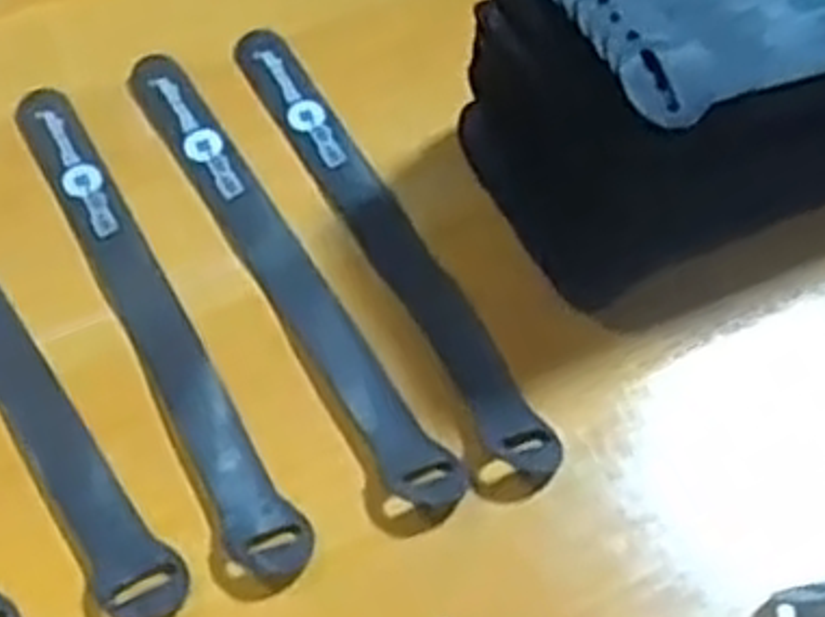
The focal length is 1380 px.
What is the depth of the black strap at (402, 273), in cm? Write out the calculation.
Opposite edges: (252, 31), (545, 482)
Actual span ≈ 18.4 cm
Span in the image = √((545 − 252)² + (482 − 31)²) = 538 px
Depth = focal length × actual span ÷ span in the image = 1380 × 18.4 ÷ 538 = 47.2 cm
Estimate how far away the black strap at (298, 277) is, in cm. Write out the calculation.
Opposite edges: (136, 68), (448, 512)
Actual span ≈ 18.1 cm
Span in the image = √((448 − 136)² + (512 − 68)²) = 543 px
Depth = focal length × actual span ÷ span in the image = 1380 × 18.1 ÷ 543 = 46.0 cm
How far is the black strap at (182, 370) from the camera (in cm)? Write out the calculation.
Opposite edges: (19, 104), (291, 580)
Actual span ≈ 17.9 cm
Span in the image = √((291 − 19)² + (580 − 104)²) = 548 px
Depth = focal length × actual span ÷ span in the image = 1380 × 17.9 ÷ 548 = 45.1 cm
